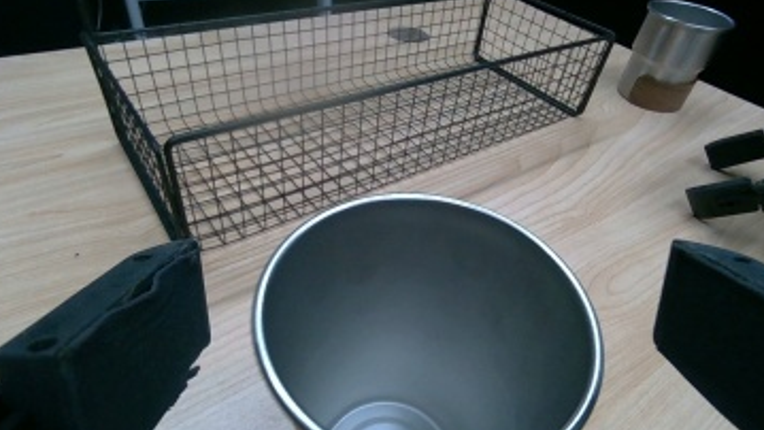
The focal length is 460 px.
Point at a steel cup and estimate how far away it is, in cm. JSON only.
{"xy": [428, 333], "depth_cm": 17.6}
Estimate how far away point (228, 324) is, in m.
0.23
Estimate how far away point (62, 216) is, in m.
0.28
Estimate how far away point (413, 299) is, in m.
0.17
